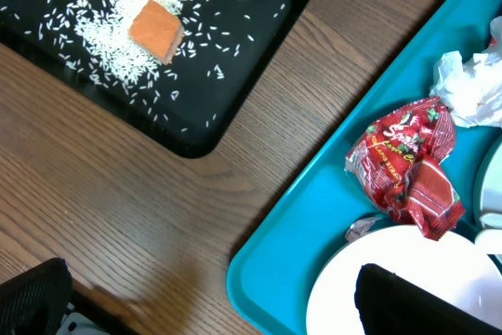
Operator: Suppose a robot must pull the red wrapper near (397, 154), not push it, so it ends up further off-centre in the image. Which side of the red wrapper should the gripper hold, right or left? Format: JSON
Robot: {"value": "right"}
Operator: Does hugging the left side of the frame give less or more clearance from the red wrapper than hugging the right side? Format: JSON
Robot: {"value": "more"}
